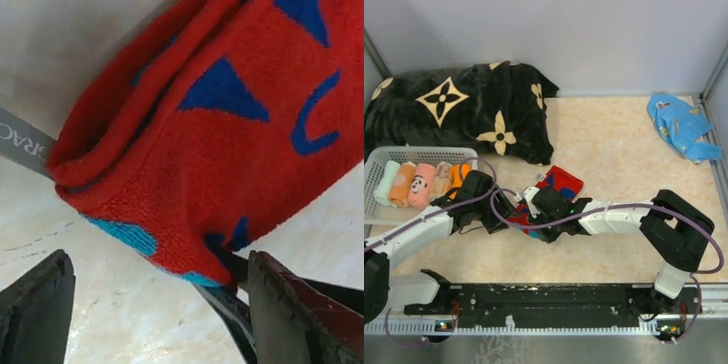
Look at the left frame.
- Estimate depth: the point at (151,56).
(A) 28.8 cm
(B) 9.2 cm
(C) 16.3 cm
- C
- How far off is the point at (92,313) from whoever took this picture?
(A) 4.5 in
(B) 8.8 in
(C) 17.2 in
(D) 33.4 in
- B
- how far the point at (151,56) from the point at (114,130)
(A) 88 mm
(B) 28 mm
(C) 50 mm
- B
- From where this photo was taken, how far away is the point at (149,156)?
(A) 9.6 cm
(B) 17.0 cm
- B
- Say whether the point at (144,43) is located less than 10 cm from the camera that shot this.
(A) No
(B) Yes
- A
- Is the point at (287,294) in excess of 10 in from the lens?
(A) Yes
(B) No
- B
